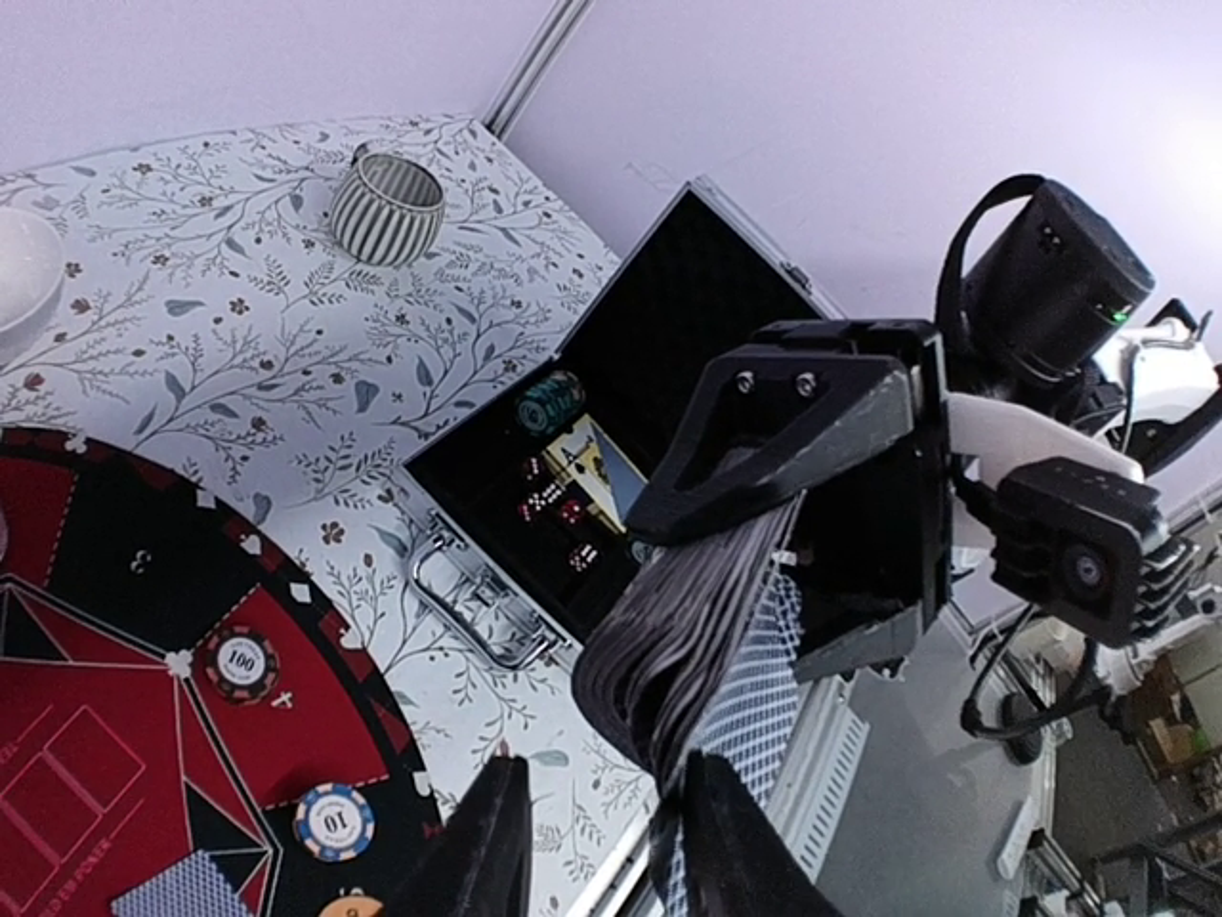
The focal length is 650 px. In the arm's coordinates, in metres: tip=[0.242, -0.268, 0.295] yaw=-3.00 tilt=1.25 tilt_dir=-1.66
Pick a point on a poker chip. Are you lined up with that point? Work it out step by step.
Poker chip: pixel (333, 822)
Where the gripper would land if it went straight down: (310, 851)
Offset right in the image ≈ 0.008 m
Offset up in the image ≈ 0.017 m
Image right, in the arm's axes = (cos(yaw), sin(yaw)) = (cos(-3.00), sin(-3.00)) = (-0.990, -0.141)
Image up, in the arm's axes = (-sin(yaw), cos(yaw)) = (0.141, -0.990)
Move = offset right * image right + offset up * image up = 0.008 * (-0.990, -0.141) + 0.017 * (0.141, -0.990) = (-0.006, -0.018) m
New position = tip + move = (0.242, -0.268) + (-0.006, -0.018) = (0.236, -0.286) m
Distance to move = sqrt((-0.006)^2 + (-0.018)^2) = 0.019 m
Lined up (within 0.02 m)? 0.019 < 0.02, so yes
